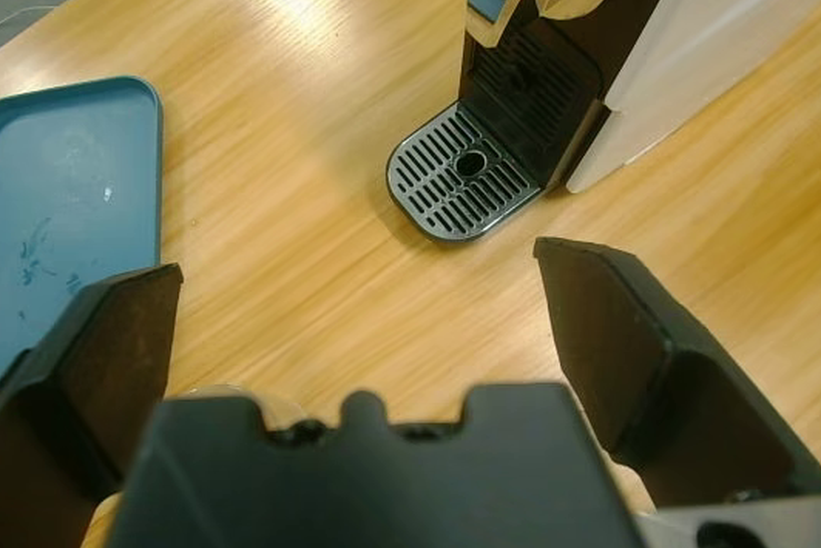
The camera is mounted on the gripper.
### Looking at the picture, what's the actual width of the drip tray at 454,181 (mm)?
Roughly 75 mm.

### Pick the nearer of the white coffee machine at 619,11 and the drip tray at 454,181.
The white coffee machine.

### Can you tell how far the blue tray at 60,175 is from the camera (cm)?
Roughly 36.3 cm.

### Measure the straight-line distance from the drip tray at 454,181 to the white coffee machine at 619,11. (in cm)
Roughly 13.8 cm.

